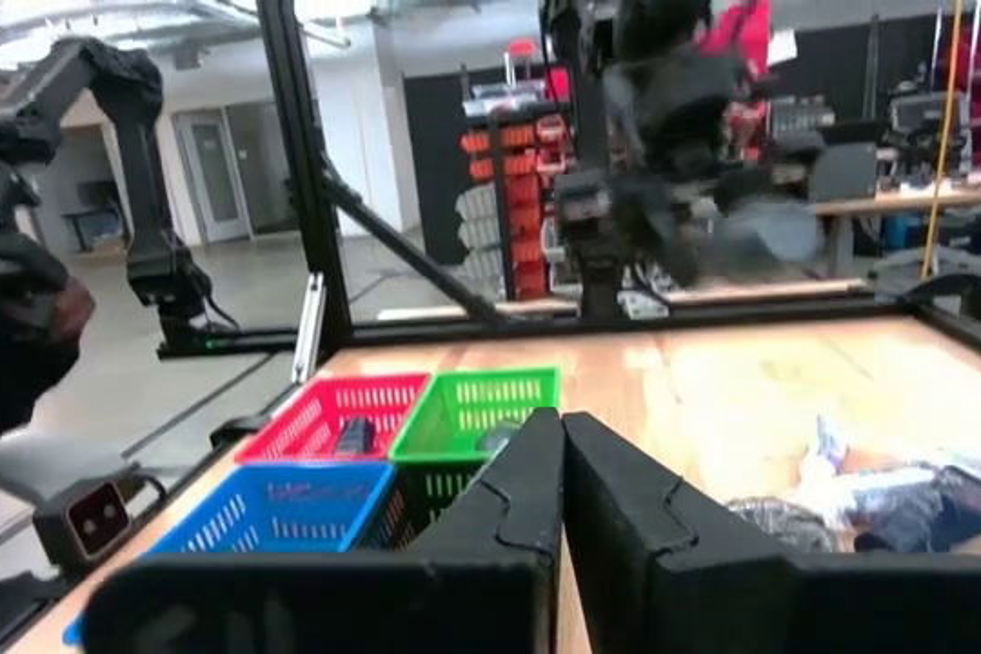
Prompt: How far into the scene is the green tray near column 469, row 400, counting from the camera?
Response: ~0.523 metres.

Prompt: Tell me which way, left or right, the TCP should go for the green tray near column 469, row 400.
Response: Left.

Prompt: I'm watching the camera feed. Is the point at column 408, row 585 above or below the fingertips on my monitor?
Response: Below.

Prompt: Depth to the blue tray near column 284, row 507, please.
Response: ~0.402 metres.

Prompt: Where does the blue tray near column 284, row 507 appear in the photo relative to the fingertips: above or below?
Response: Below.

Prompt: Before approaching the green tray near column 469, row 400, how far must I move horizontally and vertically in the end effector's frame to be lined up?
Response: Left: 0.039 metres, down: 0.189 metres.

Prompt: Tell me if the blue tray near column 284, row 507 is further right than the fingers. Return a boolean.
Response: False

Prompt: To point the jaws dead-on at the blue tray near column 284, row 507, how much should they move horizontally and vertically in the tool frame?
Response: Left: 0.160 metres, down: 0.201 metres.

